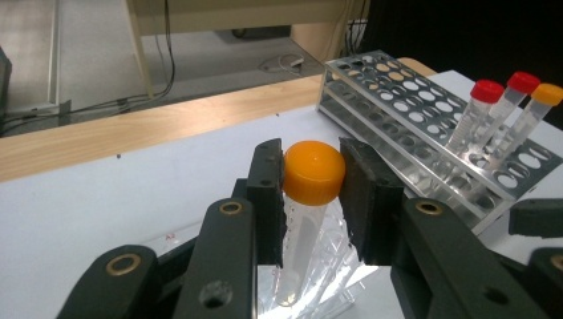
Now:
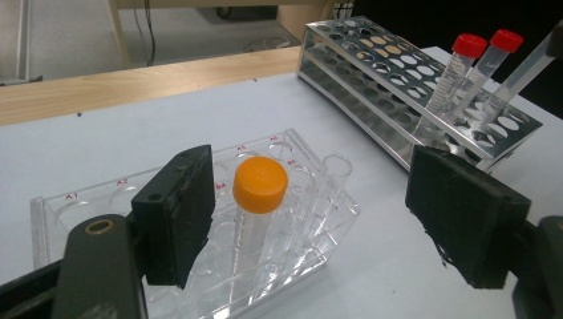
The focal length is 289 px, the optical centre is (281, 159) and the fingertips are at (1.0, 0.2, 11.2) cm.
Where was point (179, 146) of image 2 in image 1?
[212, 186]
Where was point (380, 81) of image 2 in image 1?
[398, 119]
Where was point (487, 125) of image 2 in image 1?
[508, 163]
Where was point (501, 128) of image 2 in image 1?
[522, 166]
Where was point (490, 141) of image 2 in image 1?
[512, 181]
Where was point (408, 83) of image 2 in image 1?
[426, 120]
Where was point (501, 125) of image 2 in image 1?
[522, 163]
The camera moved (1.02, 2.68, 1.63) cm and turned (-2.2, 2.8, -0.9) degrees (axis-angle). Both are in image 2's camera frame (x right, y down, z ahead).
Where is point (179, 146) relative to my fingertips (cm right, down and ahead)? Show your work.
Same point in image 1: (212, 186)
Lens distortion: small
Without the rotation = (212, 186) rotated by (2.2, -2.8, 0.9) degrees = (197, 174)
Disparity in y = 174 - 146 = 28 px
Pixels from centre = 174 - 159 = 15 px
Depth = (focal length * move down - pixels from centre * move ahead) / disparity = (289 * 2.68 - 15 * 1.63) / 28 = (774.52 - 24.45) / 28 = 750.07 / 28 = 26.8 cm
Right of the camera = (x - centre x) * depth / focal length = (179 - 281) * 26.8 / 289 = -9.5 cm
Down from the camera = (y - centre y) * depth / focal length = (146 - 159) * 26.8 / 289 = -1.2 cm
Offset = (right, down, depth) - fingertips = (-9.5, -1.2, 26.8) - (1.0, 0.2, 11.2) = (-10.5, -1.4, 15.6) cm
Is that point where the fingertips would close? no
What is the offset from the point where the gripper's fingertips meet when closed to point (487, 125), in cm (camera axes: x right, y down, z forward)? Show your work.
Same point in image 1: (508, 163)
Lens distortion: small
Without the rotation = (508, 163) rotated by (2.2, -2.8, 0.9) degrees = (486, 155)
Disparity in y = 155 - 125 = 30 px
Pixels from centre = 155 - 159 = -4 px
Depth = (focal length * move down - pixels from centre * move ahead) / disparity = (289 * 2.68 - (-4) * 1.63) / 30 = (774.52 - (-6.52)) / 30 = 781.04 / 30 = 26.0 cm
Right of the camera ≈ 18.8 cm
Down from the camera ≈ -3.1 cm
Offset = (right, down, depth) - fingertips = (18.8, -3.1, 26.0) - (1.0, 0.2, 11.2) = (17.8, -3.3, 14.8) cm
Is that point where the fingertips would close? no
